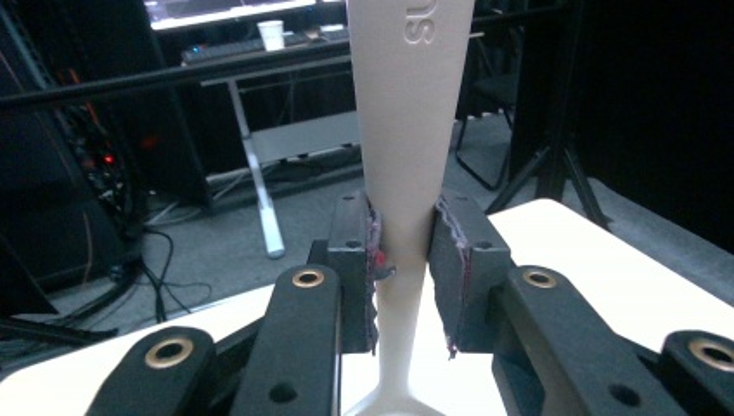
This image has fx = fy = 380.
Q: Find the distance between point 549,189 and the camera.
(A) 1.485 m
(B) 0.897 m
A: A
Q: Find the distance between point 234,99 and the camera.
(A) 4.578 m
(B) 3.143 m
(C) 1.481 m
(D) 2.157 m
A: C
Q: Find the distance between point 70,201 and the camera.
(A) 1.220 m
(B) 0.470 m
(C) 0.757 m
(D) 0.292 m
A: A
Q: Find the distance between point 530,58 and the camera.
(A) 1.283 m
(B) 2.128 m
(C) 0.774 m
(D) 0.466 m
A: A
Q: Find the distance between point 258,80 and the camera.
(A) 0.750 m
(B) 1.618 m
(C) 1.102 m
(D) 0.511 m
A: B
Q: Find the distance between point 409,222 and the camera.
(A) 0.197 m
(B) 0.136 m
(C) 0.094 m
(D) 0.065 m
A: C
